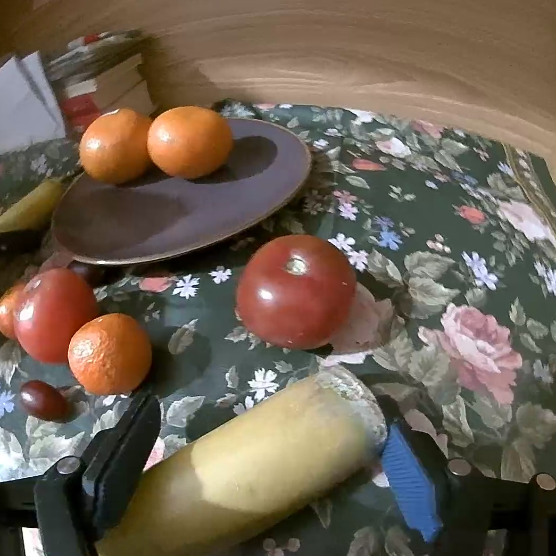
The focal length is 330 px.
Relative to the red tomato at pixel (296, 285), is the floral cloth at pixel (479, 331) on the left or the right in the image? right
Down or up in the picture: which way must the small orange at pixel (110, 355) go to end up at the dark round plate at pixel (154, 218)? up
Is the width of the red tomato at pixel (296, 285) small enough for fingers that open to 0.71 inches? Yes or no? no
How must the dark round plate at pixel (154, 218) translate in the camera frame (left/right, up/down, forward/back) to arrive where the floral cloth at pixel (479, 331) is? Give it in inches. 7.2 inches to the right, 2.9 inches down, 2.7 inches back
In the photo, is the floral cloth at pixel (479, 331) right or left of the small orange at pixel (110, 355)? right
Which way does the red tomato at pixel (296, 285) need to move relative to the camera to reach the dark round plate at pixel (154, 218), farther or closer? farther
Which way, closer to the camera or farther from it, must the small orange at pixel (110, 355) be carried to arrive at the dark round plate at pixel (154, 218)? farther
